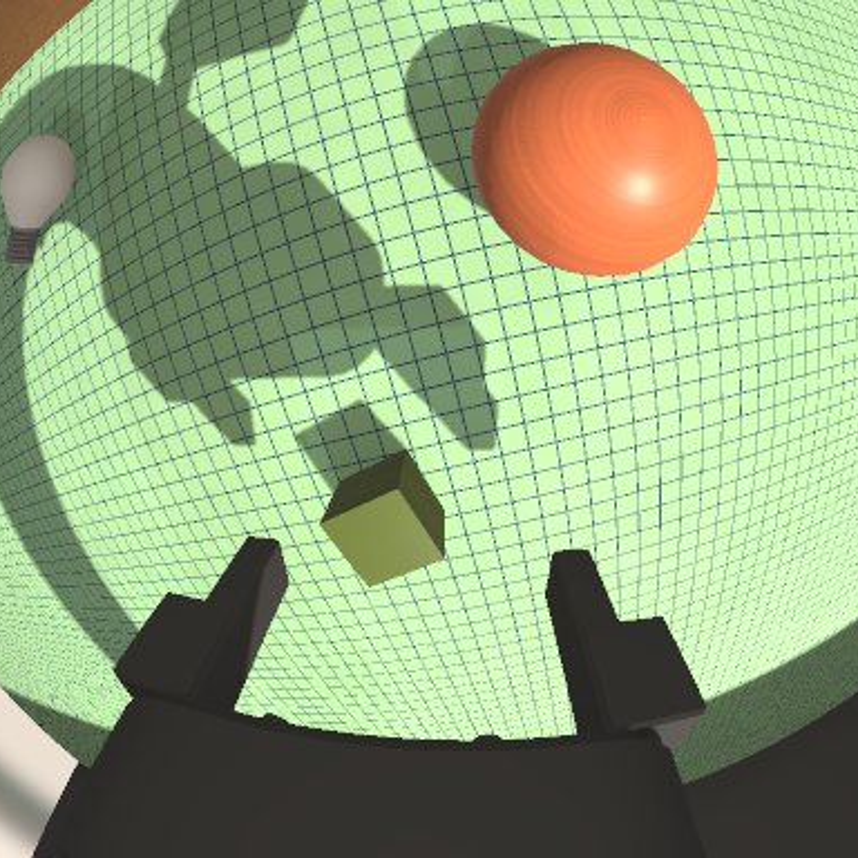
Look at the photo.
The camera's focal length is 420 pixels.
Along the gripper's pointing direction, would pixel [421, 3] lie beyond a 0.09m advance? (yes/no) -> No.
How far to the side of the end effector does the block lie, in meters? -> Left 0.010m.
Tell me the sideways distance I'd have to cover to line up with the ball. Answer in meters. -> Right 0.040m.
